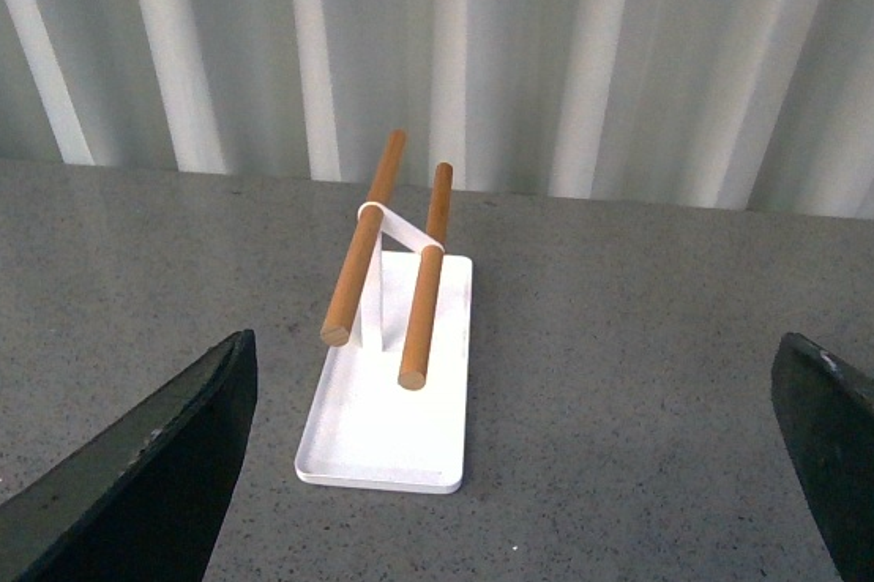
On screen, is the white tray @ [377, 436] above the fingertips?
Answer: No.
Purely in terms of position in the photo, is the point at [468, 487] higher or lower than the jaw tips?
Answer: Lower.
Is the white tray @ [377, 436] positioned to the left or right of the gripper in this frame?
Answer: Left.
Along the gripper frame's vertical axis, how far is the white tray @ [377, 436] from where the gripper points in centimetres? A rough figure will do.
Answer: Down by 27 cm.
